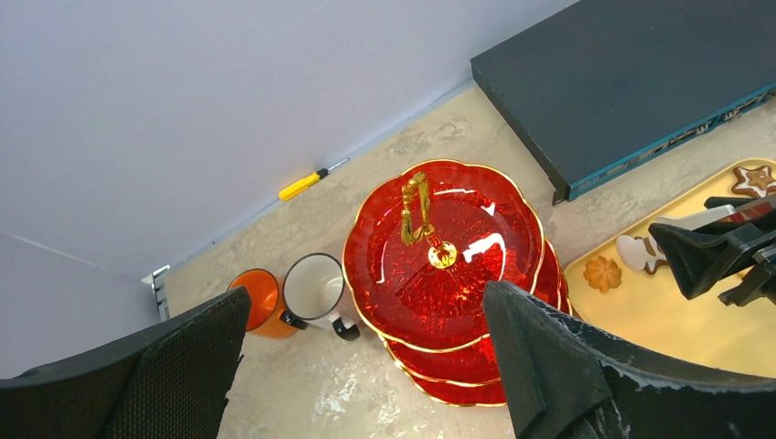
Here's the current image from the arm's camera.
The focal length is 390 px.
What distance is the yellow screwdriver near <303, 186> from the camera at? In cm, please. 70.1
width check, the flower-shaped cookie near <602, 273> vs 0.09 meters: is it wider nope
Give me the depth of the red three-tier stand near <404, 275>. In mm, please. 325
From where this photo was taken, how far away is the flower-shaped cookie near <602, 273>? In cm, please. 48.7
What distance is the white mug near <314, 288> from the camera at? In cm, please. 53.7
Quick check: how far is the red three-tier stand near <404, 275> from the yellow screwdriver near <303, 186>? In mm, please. 427
